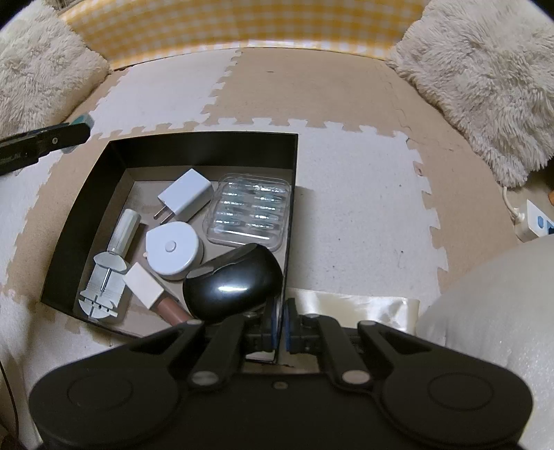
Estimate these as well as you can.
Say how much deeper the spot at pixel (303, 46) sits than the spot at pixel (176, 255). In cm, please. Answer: 23.0 centimeters
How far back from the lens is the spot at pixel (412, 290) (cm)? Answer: 21.2 centimeters
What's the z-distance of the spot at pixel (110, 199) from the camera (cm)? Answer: 23.1 centimeters
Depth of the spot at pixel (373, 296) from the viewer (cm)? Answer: 20.4 centimeters
